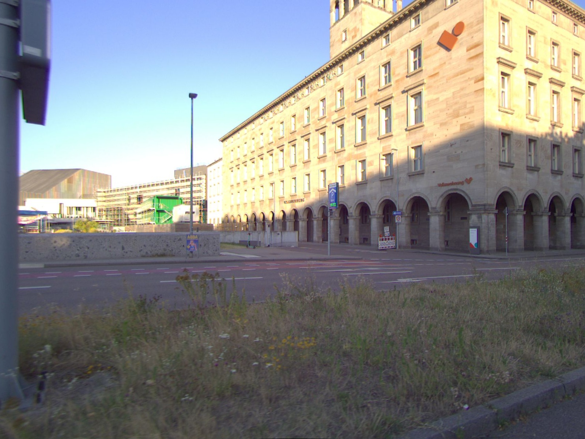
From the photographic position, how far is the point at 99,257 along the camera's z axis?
62.3 ft

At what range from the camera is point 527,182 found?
27.9 meters

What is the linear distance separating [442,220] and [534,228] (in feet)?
22.8

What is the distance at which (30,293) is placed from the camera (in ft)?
27.0

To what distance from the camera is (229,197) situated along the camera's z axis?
71482 millimetres

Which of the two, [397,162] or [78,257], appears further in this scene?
[397,162]

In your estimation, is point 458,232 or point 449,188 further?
point 458,232

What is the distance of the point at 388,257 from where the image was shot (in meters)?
20.3

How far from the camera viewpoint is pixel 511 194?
87.9 ft

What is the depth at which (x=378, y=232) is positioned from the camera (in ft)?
103

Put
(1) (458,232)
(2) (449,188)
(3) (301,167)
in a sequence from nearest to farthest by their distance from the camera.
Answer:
(2) (449,188) → (1) (458,232) → (3) (301,167)

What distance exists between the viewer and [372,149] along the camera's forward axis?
3513 cm

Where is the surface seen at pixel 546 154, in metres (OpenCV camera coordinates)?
(21.09, -5.22, 29.65)

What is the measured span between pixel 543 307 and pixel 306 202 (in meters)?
40.0

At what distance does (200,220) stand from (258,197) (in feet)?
33.3

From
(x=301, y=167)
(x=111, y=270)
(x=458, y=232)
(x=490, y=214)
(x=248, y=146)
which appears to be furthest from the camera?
(x=248, y=146)

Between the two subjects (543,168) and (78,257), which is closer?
(78,257)

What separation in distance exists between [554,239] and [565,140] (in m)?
8.35

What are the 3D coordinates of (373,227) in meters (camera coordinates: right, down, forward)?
(7.92, 0.77, 34.84)

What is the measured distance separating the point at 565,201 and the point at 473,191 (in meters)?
11.9

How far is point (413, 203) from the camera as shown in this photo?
35.3 metres

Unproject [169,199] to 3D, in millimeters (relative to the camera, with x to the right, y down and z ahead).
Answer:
(-26700, -4074, 78808)

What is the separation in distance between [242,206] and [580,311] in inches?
2436
